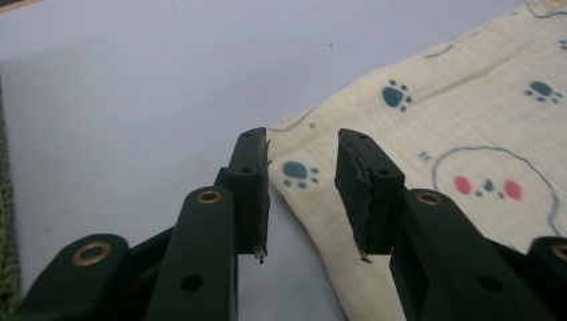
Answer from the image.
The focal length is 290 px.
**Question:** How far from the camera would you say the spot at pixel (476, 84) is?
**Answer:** 6.2 inches

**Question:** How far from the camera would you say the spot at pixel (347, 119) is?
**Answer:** 5.7 inches

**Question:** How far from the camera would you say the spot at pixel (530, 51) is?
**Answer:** 6.6 inches

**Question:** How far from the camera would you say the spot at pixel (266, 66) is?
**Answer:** 6.4 inches

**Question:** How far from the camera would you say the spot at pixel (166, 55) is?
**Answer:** 6.6 inches

